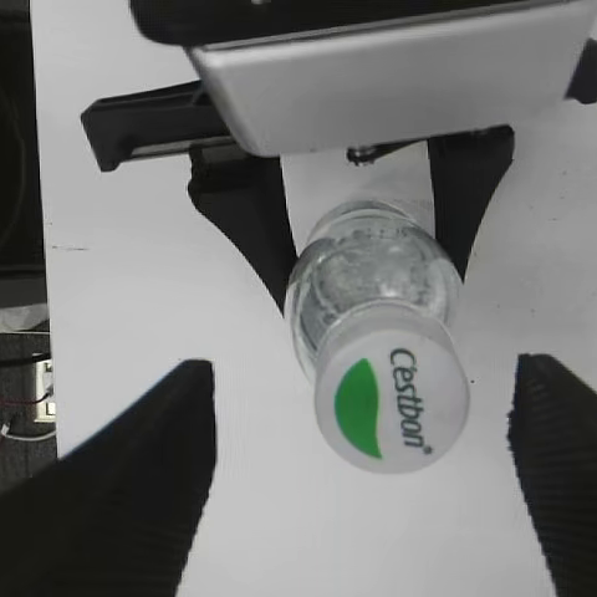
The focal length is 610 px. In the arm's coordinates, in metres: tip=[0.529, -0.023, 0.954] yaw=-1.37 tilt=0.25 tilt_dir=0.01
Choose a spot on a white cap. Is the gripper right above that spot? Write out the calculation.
White cap: at (392, 401)
Spot straight below the gripper: (367, 402)
Offset right in the image ≈ 0.004 m
Offset up in the image ≈ 0.000 m
Image right, in the arm's axes = (cos(yaw), sin(yaw)) = (cos(-1.37), sin(-1.37)) = (0.199, -0.980)
Image up, in the arm's axes = (-sin(yaw), cos(yaw)) = (0.980, 0.199)
Move = offset right × image right + offset up × image up = 0.004 × (0.199, -0.980) + 0.000 × (0.980, 0.199) = (0.001, -0.004) m
New position = tip + move = (0.529, -0.023) + (0.001, -0.004) = (0.530, -0.027) m
Distance to move = √(0.001² + (-0.004)²) = 0.004 m
Lined up (within 0.02 m)? 0.004 < 0.02, so yes
